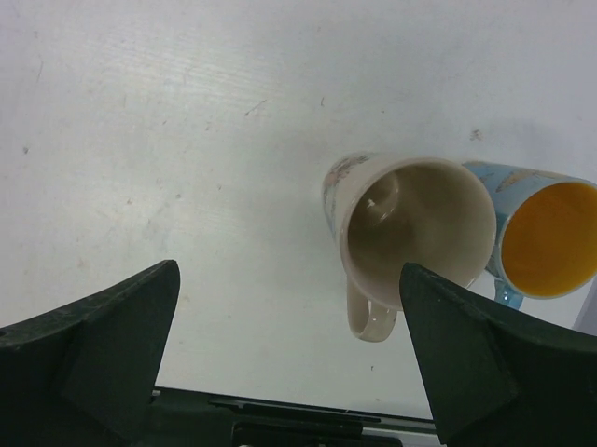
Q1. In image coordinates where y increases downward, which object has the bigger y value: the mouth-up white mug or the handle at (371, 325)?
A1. the handle

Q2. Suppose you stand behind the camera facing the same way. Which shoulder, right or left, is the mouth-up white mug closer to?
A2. right

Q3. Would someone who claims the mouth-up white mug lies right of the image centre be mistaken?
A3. no

